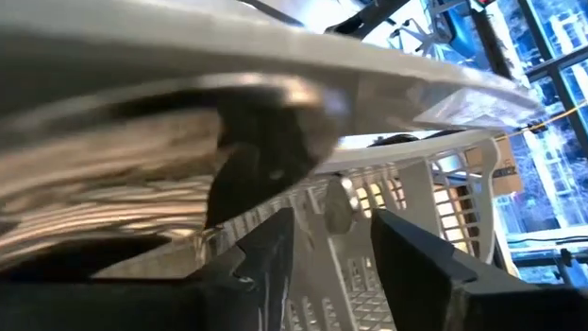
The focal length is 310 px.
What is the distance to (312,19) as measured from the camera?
2.039 m

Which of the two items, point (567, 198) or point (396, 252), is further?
point (567, 198)

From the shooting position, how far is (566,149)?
251.7 cm

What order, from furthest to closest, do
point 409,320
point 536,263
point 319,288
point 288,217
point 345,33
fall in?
point 536,263
point 345,33
point 319,288
point 288,217
point 409,320

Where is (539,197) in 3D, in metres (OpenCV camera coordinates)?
(2.153, 0.278, 2.644)

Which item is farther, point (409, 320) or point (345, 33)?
point (345, 33)

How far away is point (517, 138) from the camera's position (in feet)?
8.928

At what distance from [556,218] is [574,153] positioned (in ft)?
1.845

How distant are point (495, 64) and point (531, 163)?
1613 millimetres

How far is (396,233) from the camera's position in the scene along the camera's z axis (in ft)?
0.267

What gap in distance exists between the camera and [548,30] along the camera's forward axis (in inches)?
101.04

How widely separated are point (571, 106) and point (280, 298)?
3357 millimetres

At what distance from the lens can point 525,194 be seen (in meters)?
2.705

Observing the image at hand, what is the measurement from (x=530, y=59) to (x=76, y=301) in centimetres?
348.0

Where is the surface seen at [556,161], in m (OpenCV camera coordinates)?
(2.227, -0.036, 2.560)

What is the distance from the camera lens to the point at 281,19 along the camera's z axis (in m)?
1.826

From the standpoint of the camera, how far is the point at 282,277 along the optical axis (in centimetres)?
8.8

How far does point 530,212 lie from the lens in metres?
2.684

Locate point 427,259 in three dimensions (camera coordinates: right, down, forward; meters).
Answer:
(0.029, 0.021, 0.066)

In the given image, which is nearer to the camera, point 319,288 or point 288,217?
point 288,217

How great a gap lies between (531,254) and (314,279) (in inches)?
128.12

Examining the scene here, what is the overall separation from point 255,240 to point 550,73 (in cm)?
340.1

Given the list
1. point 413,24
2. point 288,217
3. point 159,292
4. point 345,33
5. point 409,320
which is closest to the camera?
point 159,292
